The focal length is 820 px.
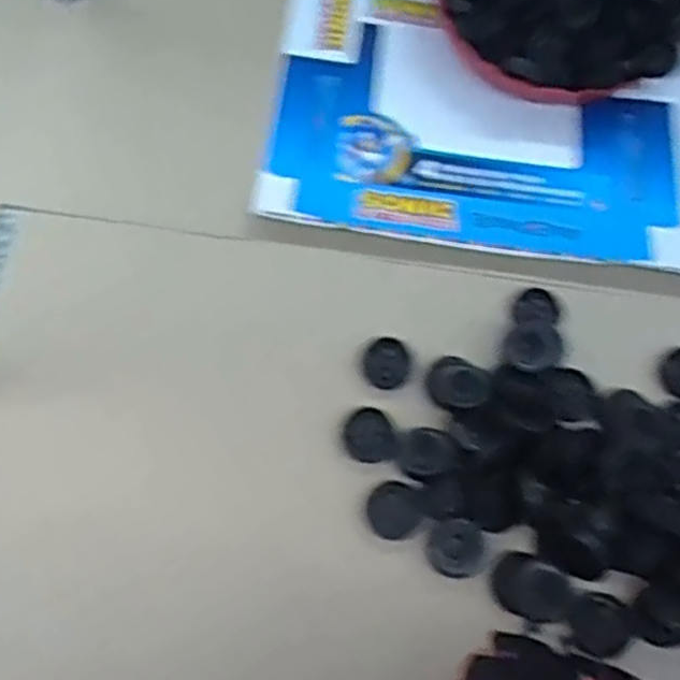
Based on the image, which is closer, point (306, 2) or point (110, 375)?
point (110, 375)

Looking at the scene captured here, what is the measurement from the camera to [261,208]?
72.5 centimetres

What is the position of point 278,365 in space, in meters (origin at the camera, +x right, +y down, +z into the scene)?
(-0.051, 0.021, 0.676)

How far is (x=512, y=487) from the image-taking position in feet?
2.004

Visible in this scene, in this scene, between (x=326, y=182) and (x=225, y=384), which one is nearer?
(x=225, y=384)

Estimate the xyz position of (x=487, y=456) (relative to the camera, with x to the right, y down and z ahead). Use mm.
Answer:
(109, 87, 627)

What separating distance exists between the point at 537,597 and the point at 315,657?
170mm

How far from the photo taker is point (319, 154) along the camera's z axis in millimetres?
759

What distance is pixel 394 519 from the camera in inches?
24.93

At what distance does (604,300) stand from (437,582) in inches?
11.16

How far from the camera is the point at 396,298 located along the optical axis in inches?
27.45

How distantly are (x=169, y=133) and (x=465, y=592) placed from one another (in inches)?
25.36

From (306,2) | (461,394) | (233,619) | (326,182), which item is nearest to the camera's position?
(233,619)

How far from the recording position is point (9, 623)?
57.5 centimetres

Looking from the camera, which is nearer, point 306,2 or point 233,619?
point 233,619

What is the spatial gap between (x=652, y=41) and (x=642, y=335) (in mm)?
291

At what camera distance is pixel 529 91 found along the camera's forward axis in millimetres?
768

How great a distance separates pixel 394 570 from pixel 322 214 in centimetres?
31.4

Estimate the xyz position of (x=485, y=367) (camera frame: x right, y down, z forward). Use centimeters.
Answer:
(11.5, 2.2, 66.7)

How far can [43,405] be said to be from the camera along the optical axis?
25.92 inches

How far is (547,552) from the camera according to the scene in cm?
62.2

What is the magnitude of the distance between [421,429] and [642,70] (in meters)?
0.417

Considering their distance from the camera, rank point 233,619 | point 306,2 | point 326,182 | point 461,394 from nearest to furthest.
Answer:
point 233,619 < point 461,394 < point 326,182 < point 306,2
